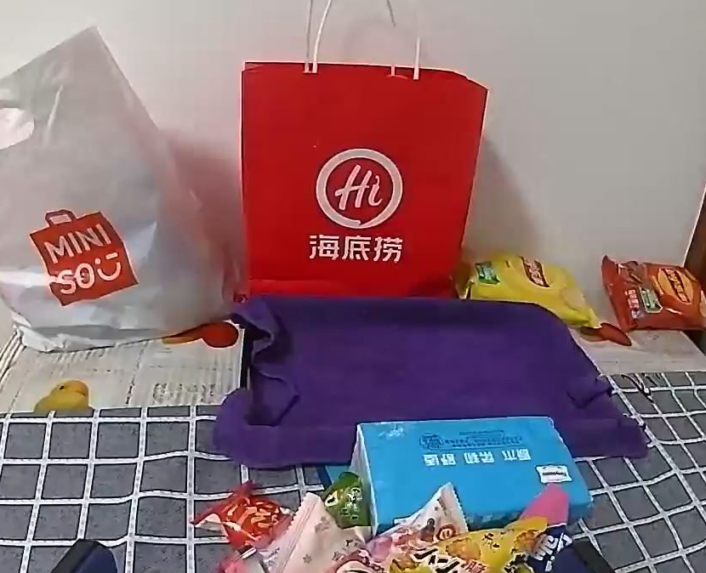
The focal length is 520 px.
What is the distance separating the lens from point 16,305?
462 mm

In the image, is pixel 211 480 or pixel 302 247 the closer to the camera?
pixel 211 480

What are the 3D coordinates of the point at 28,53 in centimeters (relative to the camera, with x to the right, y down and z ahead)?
(-35.9, -29.1, 47.7)

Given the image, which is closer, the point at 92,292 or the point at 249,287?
the point at 92,292

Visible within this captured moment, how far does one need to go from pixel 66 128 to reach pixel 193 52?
201mm

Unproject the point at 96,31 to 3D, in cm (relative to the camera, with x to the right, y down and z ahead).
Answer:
(-21.6, -23.7, 38.3)

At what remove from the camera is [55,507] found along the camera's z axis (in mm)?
323

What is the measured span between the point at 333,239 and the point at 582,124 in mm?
368

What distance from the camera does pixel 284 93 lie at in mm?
457

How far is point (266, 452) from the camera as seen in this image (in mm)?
369

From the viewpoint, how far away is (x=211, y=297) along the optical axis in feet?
1.794

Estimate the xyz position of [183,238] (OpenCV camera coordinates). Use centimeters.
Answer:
(-16.3, -5.1, 49.3)

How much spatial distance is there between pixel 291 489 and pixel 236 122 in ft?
1.313

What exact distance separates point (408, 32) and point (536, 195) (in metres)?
0.269

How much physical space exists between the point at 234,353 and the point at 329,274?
130 millimetres

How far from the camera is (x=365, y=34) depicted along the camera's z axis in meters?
0.538

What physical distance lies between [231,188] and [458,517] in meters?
0.449

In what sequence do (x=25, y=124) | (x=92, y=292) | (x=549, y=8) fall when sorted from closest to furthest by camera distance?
(x=25, y=124), (x=92, y=292), (x=549, y=8)

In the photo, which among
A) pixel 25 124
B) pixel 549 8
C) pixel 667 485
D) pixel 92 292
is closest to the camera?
pixel 25 124

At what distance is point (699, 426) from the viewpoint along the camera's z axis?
1.525ft

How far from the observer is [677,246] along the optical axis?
724 millimetres

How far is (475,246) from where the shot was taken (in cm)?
68.5

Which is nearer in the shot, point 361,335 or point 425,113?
point 425,113
